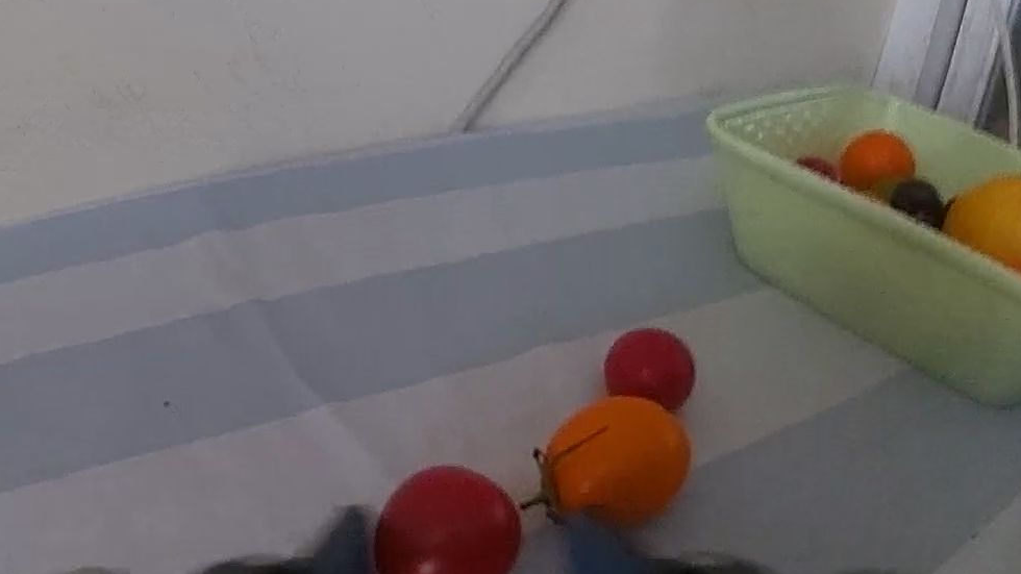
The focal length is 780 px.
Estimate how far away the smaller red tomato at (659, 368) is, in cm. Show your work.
Actual span: about 2.5 cm
Endpoints: (607, 354), (695, 378)
Apparent span = sqrt((695 - 607)^2 + (378 - 354)^2) = 91 px
Depth = focal length * actual span / apparent span = 780 * 2.5 / 91 = 21.4 cm
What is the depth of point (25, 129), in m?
0.284
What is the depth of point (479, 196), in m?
0.328
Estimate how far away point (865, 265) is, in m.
0.234
